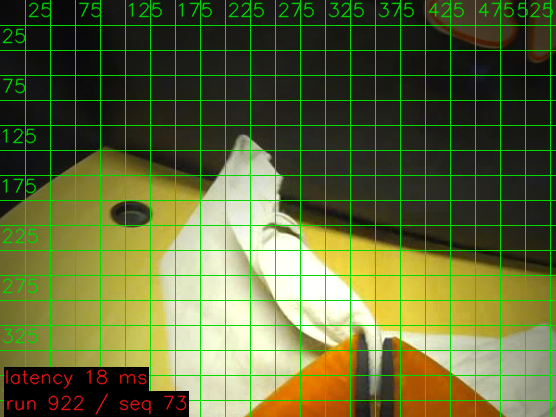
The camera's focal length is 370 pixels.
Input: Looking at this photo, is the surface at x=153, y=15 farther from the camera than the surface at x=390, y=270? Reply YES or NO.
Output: NO.
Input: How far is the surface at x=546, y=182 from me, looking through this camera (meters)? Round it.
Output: About 0.40 m.
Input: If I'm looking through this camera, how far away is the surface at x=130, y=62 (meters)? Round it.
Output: About 0.41 m.
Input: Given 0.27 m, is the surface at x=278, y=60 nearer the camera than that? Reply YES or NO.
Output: NO.
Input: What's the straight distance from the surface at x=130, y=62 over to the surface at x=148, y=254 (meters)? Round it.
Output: About 0.26 m.
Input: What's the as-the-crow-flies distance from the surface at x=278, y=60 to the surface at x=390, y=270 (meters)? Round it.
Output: About 0.32 m.
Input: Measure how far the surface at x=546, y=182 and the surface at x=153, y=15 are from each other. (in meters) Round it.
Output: About 0.56 m.
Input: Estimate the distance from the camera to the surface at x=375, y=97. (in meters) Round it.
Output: About 0.37 m.
